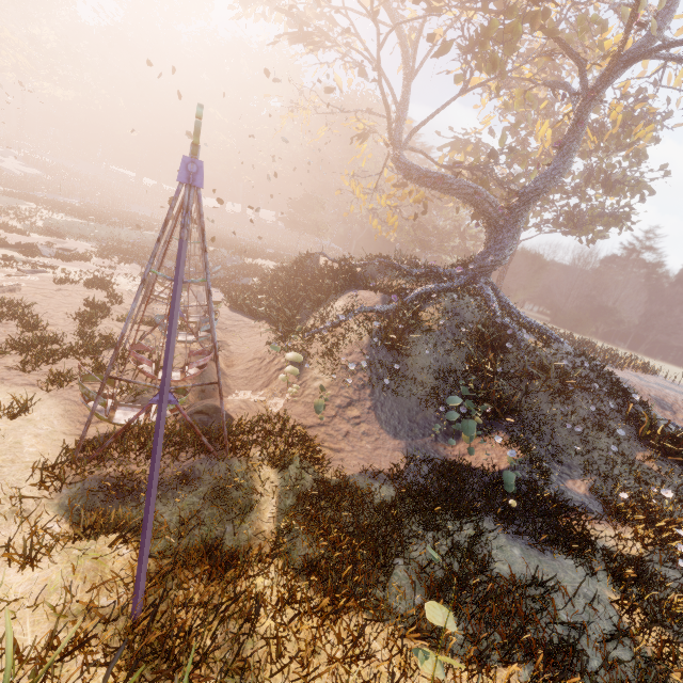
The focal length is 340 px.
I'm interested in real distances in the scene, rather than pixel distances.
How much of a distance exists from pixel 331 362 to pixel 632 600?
9.86m

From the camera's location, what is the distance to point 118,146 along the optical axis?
69.1 m

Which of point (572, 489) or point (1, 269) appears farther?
point (1, 269)

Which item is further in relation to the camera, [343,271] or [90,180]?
[90,180]

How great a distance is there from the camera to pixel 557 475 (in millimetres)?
11086

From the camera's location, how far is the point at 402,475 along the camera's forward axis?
9.84 metres

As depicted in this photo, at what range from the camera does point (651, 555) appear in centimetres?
835

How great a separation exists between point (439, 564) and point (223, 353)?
37.5 ft

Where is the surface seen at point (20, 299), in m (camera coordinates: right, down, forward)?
(-12.05, -1.58, 12.84)

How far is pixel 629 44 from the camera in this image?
20109 millimetres

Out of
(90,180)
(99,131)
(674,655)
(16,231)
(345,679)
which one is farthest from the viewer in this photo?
(99,131)

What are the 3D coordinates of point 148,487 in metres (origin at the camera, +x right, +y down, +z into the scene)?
(-2.80, 2.11, 4.96)

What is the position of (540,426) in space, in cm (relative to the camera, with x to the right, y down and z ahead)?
(716, 305, 1228)

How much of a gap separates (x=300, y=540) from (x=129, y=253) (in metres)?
27.3

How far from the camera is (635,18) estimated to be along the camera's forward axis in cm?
1385

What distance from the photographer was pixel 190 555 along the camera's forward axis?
19.9 feet

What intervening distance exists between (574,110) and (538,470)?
56.8 feet

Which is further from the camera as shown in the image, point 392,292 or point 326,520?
point 392,292

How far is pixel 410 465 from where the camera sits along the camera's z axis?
1072 centimetres

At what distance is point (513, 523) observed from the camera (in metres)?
8.66

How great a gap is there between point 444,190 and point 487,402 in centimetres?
1285

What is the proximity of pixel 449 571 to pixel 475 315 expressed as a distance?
12315 millimetres

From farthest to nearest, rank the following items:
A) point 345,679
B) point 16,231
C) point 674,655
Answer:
point 16,231
point 674,655
point 345,679
